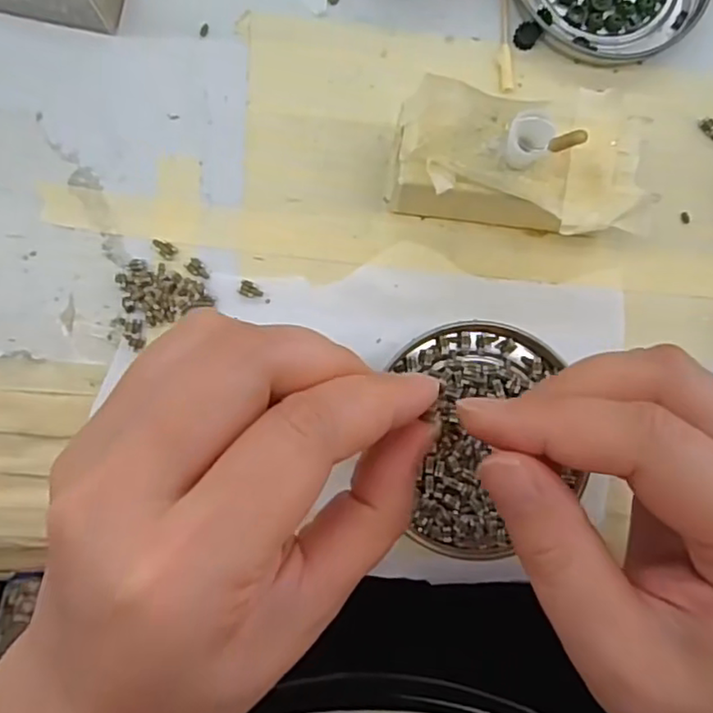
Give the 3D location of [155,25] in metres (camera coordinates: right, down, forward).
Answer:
(-0.074, -0.123, 0.240)

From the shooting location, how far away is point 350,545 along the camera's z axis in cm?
16.2

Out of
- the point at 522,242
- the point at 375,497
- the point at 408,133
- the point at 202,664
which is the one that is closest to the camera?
the point at 202,664

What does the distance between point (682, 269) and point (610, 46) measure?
0.091 meters

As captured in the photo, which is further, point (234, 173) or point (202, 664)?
point (234, 173)

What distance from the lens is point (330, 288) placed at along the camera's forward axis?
0.234m

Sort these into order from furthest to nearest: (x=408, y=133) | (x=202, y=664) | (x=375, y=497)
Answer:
(x=408, y=133)
(x=375, y=497)
(x=202, y=664)

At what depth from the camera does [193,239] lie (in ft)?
0.772

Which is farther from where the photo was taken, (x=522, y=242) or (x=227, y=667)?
(x=522, y=242)

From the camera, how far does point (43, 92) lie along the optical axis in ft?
0.783

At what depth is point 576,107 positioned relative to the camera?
0.205m

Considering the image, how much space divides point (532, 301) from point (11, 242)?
0.618 ft

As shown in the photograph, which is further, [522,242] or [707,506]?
[522,242]

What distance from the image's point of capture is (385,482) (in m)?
0.163

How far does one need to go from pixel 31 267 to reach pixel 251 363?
0.451 feet

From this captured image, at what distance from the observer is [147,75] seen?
0.240 m

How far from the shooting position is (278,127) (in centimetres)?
23.8

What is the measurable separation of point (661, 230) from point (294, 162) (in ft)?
0.462

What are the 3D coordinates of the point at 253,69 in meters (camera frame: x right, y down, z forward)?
(-0.038, -0.108, 0.240)

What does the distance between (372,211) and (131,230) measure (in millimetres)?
87

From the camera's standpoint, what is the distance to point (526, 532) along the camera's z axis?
5.88 inches

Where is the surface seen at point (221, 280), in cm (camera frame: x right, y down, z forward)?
(-4.7, -2.8, 23.4)

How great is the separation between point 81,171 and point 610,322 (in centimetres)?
20.1
